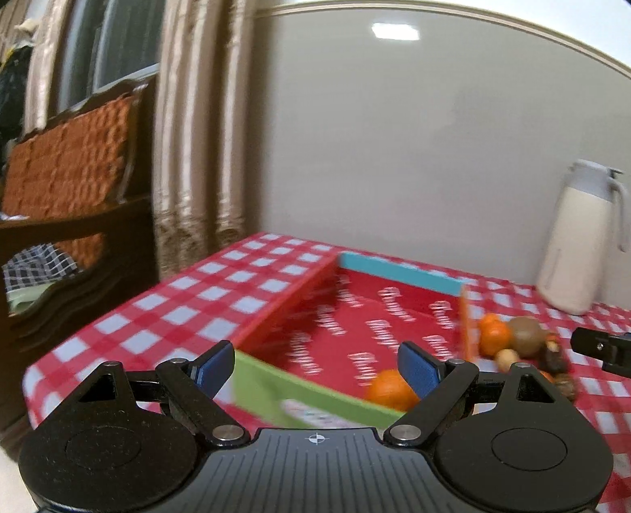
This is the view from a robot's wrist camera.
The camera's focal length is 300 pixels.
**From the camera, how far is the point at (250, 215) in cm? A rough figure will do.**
72

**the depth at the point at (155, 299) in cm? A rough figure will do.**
35

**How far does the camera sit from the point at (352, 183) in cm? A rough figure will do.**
61

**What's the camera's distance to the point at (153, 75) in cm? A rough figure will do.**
58

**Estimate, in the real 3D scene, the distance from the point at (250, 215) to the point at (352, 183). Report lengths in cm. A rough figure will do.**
26

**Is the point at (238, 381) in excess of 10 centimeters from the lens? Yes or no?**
yes

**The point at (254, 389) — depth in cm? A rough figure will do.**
19

